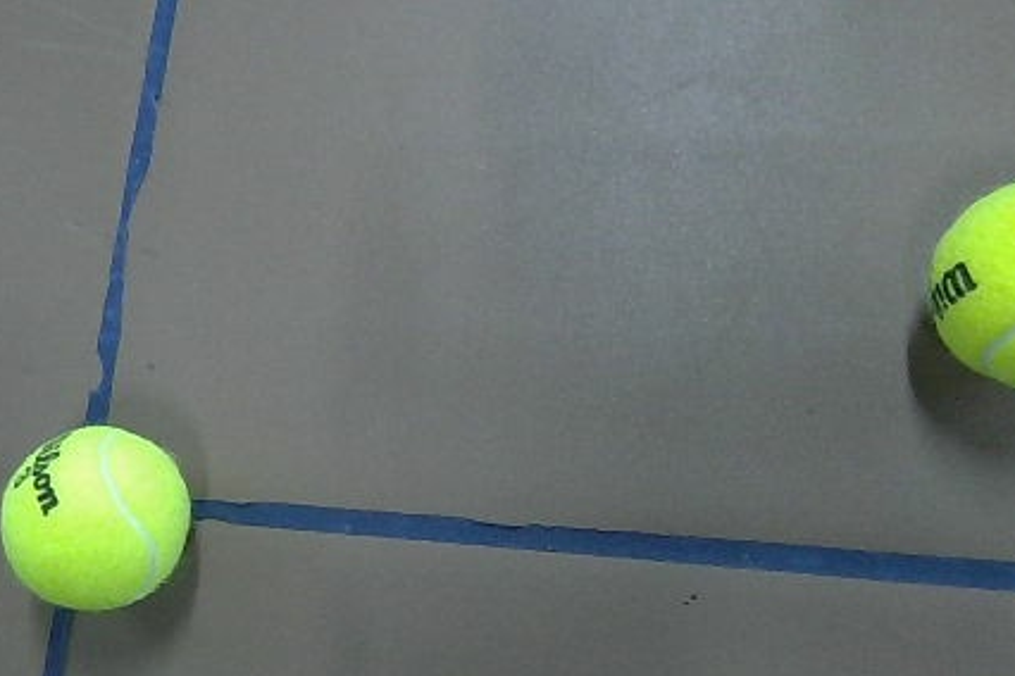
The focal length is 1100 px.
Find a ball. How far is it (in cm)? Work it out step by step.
Position in the image: (98, 501)
Edges: (1, 518), (189, 518)
Apparent size = 189 - 1 = 188 px
Actual size ≈ 6.6 cm
Distance = focal length * actual size / apparent size = 1100 * 6.6 / 188 = 38.6 cm
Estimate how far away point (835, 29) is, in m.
0.429
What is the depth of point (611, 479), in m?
0.412
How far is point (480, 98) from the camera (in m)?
0.454
